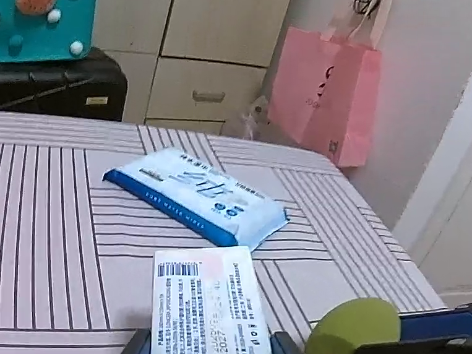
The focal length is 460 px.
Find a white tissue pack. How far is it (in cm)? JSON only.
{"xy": [190, 190], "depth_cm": 34.0}
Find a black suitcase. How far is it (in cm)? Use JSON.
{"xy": [91, 87], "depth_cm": 90.4}
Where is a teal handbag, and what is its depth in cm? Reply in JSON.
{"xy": [29, 4], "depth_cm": 74.0}
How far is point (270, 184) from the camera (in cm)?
42.7
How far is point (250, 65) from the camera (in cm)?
129.1
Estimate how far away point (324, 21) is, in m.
1.097
